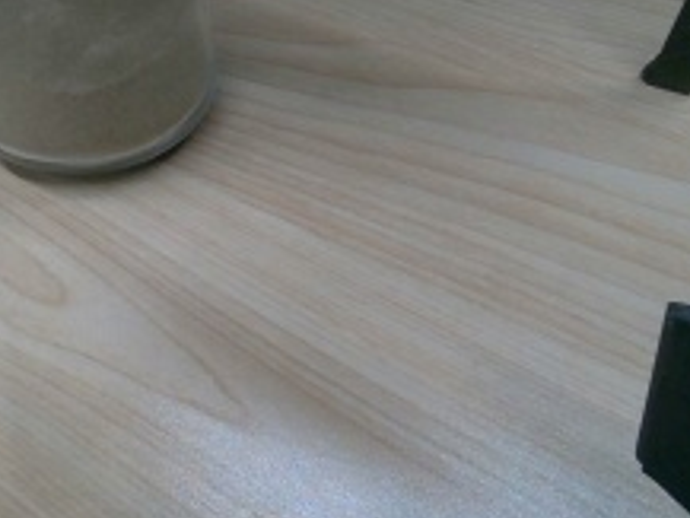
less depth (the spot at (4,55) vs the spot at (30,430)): the spot at (30,430)
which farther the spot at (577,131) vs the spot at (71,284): the spot at (577,131)
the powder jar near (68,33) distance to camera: 0.148 m
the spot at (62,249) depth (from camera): 0.155 m
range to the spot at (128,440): 0.125 m
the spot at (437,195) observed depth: 0.180 m
